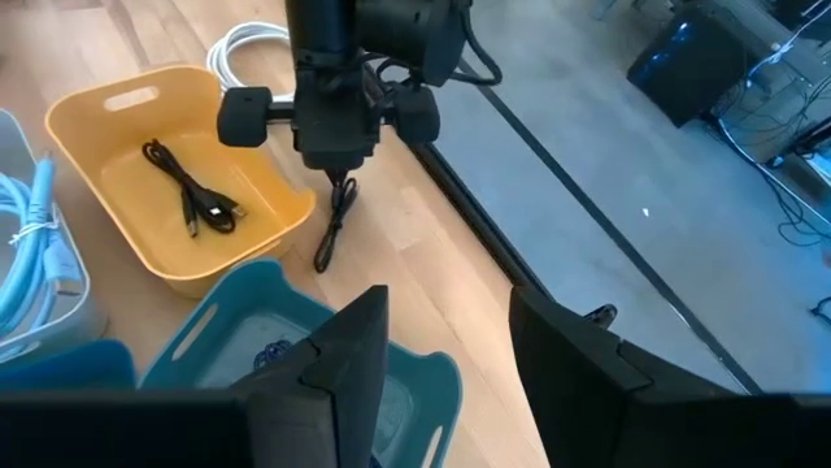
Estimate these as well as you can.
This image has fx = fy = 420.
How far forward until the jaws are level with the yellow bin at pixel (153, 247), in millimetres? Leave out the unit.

260

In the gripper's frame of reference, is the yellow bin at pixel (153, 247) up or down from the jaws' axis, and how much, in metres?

down: 0.093

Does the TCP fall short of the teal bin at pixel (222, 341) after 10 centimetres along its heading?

yes

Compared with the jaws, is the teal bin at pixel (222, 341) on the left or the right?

left

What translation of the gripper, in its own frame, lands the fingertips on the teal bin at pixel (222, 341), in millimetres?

left: 171, down: 154, forward: 203

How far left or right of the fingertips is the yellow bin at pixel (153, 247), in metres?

left: 0.250

